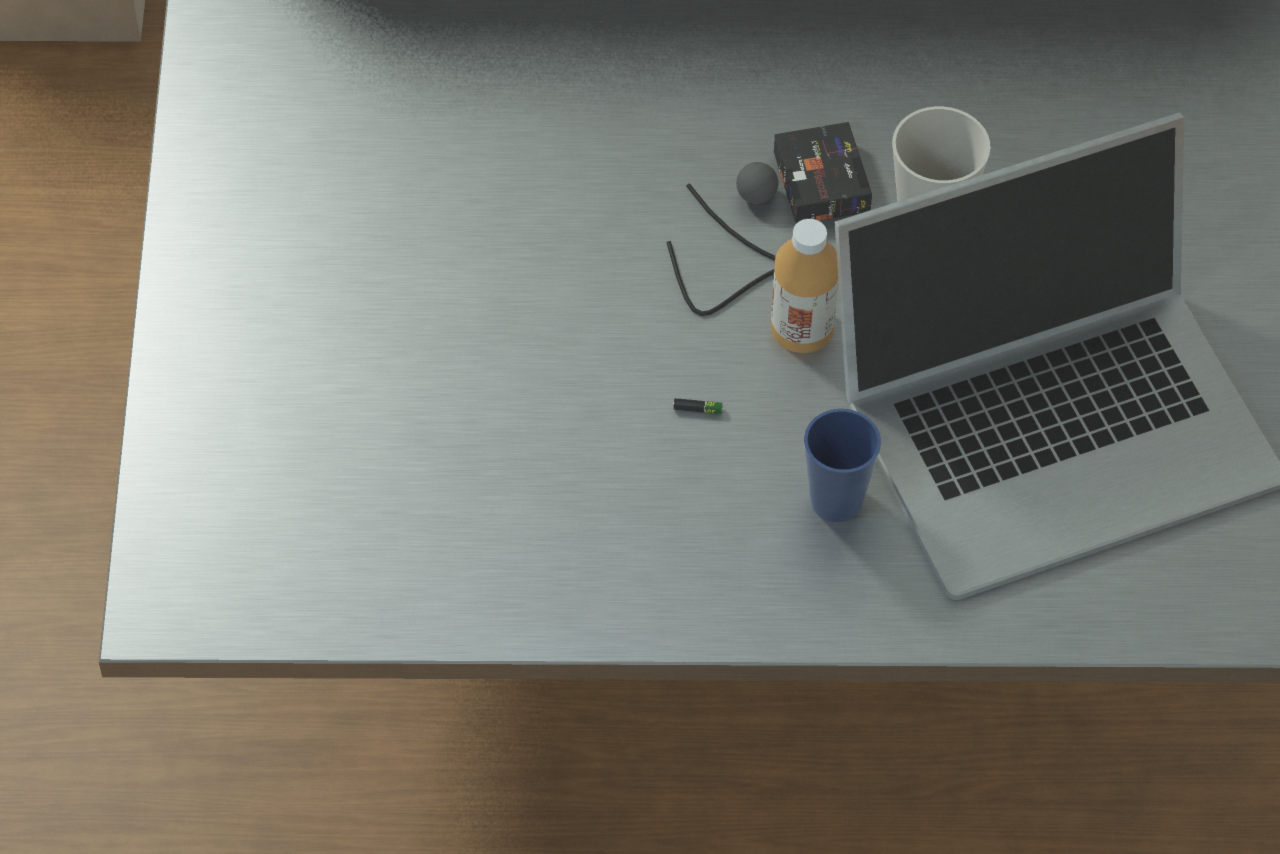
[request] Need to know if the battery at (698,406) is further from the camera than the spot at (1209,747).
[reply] no
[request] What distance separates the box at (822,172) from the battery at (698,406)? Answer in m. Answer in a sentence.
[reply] The real-world distance between the box at (822,172) and the battery at (698,406) is approximately 0.28 m.
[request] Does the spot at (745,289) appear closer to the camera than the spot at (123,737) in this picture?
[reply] yes
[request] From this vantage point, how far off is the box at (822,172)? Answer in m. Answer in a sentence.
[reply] In camera coordinates, the box at (822,172) has a depth of 3.24 m.
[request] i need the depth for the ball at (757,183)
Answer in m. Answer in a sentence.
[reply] The distance between the lens and the ball at (757,183) is 3.22 m.
